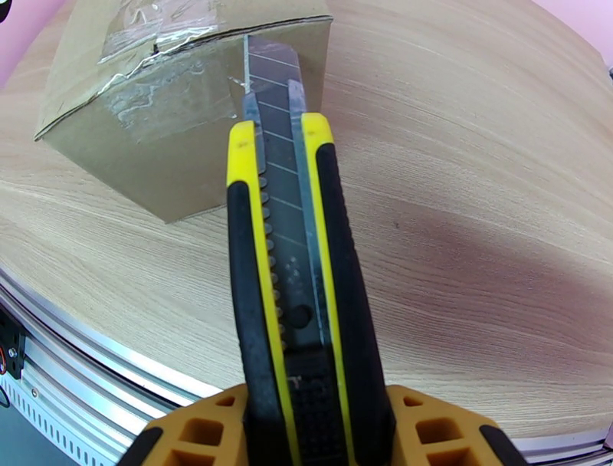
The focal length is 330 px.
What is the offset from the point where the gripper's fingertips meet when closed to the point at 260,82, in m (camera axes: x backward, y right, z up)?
(-0.001, -0.020, 0.098)

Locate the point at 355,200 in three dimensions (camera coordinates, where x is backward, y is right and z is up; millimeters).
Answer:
(-256, 32, 32)

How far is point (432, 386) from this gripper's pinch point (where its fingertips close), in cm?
18.3

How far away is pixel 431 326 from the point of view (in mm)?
240

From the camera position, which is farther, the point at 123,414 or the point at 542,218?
the point at 542,218

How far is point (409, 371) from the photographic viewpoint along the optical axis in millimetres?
233

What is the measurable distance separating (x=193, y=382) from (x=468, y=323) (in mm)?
231

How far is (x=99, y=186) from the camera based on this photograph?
0.825 feet

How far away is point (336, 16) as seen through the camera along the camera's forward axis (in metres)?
0.295

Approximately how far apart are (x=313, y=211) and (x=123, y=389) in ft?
0.863

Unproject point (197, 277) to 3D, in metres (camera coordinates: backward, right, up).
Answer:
(-0.240, -0.094, -0.030)

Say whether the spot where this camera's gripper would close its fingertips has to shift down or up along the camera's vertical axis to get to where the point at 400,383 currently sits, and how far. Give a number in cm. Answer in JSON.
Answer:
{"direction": "down", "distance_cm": 6.5}

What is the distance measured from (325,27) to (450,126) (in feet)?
0.695

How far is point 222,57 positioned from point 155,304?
8.02 inches

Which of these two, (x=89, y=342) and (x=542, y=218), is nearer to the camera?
(x=89, y=342)

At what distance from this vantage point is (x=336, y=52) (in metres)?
0.284

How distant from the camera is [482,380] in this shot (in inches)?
9.12

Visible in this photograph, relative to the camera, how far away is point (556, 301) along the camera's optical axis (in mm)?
246

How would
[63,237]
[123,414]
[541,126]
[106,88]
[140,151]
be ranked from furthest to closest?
[541,126], [63,237], [123,414], [140,151], [106,88]

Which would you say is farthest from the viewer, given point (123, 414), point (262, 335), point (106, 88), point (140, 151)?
point (123, 414)

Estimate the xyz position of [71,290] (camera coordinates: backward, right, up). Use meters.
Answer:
(-0.233, -0.234, -0.048)

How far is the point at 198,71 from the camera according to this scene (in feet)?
0.351

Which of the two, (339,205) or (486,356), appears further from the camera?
(486,356)

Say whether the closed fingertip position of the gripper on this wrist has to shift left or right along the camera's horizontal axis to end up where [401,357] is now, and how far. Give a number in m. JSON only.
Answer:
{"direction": "right", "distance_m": 0.064}

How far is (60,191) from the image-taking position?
24.9 centimetres

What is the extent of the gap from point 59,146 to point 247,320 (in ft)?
0.409

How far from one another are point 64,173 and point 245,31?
0.288 m
